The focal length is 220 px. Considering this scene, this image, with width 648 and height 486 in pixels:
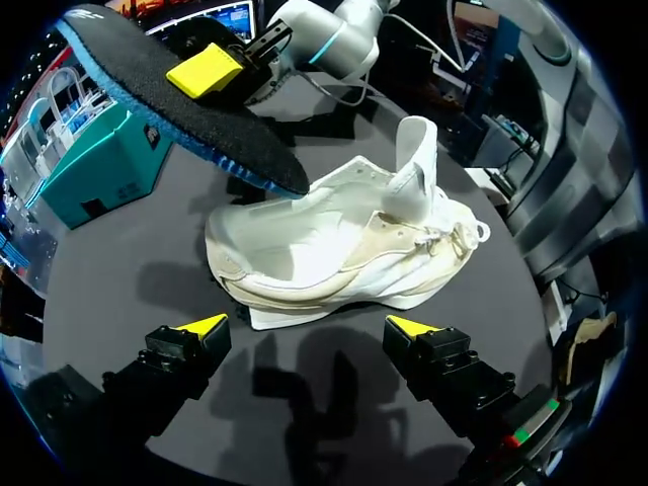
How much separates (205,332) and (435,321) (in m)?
0.224

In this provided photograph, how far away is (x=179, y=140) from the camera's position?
0.052m

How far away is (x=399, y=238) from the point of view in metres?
0.137

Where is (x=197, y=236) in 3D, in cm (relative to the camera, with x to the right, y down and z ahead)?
(-15.6, -0.8, 24.9)

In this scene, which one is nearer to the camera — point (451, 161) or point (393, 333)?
point (393, 333)

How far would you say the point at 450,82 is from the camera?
2.340 meters

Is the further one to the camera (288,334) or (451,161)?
(451,161)

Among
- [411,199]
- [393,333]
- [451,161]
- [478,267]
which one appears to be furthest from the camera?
[451,161]

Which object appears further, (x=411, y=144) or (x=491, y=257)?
(x=491, y=257)

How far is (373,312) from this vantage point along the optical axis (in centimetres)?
20.8

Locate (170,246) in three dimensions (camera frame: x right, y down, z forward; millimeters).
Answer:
(-197, 5, 239)

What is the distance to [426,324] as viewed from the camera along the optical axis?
0.199 metres

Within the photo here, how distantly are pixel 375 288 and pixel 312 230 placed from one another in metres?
0.067

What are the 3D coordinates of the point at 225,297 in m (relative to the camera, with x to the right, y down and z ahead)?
(-0.099, 0.059, 0.211)

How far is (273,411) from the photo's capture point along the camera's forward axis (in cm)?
15.2

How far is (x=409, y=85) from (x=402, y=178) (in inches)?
129.09

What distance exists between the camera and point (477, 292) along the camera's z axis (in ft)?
0.711

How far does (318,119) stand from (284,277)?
1.300 ft

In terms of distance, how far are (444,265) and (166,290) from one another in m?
0.309

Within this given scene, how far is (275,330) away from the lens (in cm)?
19.6

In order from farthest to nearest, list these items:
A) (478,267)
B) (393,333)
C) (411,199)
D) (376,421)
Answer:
(478,267)
(376,421)
(411,199)
(393,333)

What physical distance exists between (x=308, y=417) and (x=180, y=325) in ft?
0.535

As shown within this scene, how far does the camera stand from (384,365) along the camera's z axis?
0.179 m
